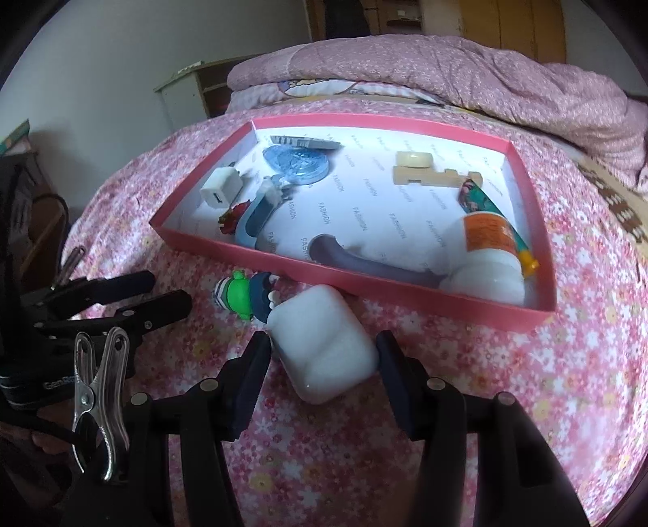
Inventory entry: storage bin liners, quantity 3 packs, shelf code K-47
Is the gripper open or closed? Open, fingers apart
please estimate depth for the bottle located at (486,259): The image puts the bottle located at (486,259) at a depth of 9.7 centimeters.
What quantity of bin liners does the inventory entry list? The entry lists 3 packs of bin liners.
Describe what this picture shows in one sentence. A wrist-style camera view of black gripper fingers near a rounded white object on a pink floral bedspread, with a shallow pink box of assorted small items behind it.
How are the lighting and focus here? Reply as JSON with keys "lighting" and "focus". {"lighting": "soft indoor light, darker at the lower left", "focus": "mostly sharp"}
